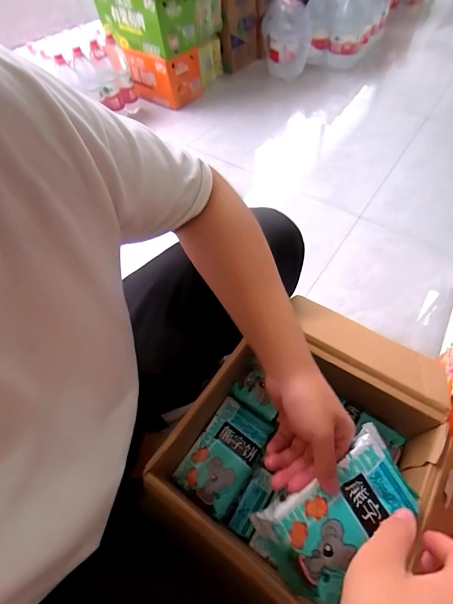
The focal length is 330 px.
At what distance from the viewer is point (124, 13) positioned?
1193 millimetres

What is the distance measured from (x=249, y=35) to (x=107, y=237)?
172.1cm

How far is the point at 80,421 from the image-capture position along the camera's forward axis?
32.2 centimetres

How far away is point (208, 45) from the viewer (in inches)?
55.34

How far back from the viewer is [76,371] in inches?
12.10

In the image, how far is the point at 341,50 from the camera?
149.3 centimetres

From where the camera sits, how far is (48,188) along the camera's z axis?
0.226 m

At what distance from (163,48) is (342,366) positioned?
144.9 cm

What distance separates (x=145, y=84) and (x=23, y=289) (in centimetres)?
153.7

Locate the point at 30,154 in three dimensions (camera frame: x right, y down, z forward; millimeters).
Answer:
(-123, -95, 209)

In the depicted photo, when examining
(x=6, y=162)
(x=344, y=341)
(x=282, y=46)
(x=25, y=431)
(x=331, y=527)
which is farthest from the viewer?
(x=282, y=46)

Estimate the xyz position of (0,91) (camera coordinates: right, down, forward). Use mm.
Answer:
(-130, -123, 190)

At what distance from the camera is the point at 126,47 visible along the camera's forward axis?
1.310 meters

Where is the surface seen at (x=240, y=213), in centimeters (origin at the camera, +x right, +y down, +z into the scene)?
(1.8, -10.8, 38.0)

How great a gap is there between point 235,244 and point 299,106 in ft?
6.314

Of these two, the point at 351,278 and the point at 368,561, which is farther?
the point at 351,278

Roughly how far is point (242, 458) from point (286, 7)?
165.6 centimetres

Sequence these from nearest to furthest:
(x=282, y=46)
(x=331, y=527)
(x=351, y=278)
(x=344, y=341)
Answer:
(x=331, y=527), (x=344, y=341), (x=351, y=278), (x=282, y=46)

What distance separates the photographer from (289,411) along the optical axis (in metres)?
0.343

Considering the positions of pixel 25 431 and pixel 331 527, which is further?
pixel 331 527

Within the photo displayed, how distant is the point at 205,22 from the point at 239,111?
681 mm

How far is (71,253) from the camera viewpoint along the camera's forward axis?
26.4 cm

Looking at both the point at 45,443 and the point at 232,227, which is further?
the point at 232,227
